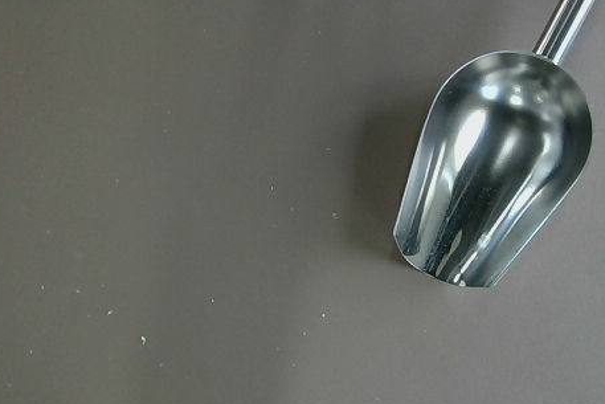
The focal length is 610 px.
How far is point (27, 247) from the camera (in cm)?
38.6
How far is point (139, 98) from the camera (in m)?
0.396
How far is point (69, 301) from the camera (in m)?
0.384
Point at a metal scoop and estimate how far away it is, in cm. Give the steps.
Position in the image: (503, 150)
Endpoints: (461, 68), (591, 122)
Apparent size = √((591 - 461)² + (122 - 68)²) = 141 px
True size ≈ 8.1 cm
Depth = focal length × true size / apparent size = 610 × 8.1 / 141 = 35.0 cm
